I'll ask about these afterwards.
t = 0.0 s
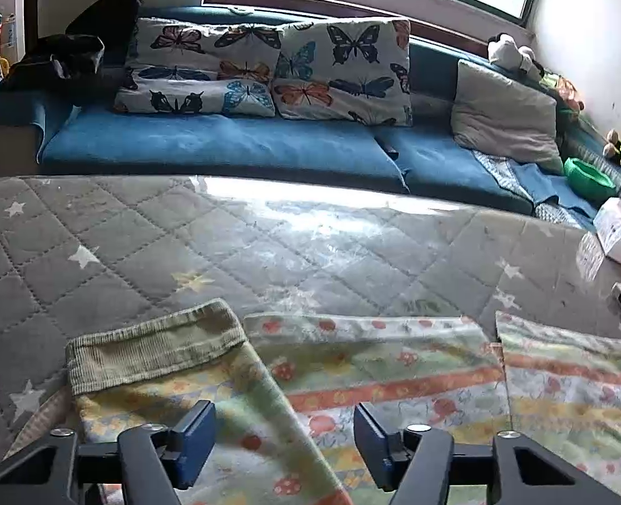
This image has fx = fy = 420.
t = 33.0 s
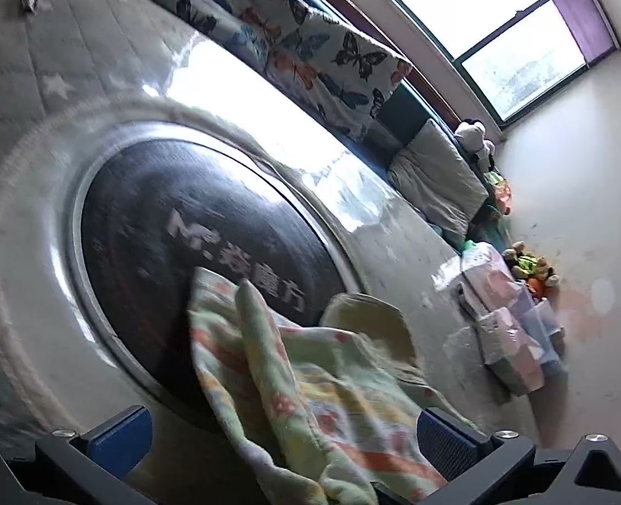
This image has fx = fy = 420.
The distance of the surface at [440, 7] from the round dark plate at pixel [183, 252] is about 290 cm.
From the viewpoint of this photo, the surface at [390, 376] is 29 cm away.
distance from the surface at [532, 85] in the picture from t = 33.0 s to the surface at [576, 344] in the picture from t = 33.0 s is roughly 204 cm
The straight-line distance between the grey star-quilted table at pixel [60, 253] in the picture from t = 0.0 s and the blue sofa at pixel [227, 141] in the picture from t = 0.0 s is 101 cm.
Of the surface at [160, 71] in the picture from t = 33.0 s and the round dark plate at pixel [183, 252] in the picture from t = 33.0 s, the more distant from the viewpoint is the surface at [160, 71] in the picture from t = 33.0 s.
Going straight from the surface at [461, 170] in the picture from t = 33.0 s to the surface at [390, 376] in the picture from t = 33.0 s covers 206 cm.
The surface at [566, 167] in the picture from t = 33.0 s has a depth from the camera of 232 cm.
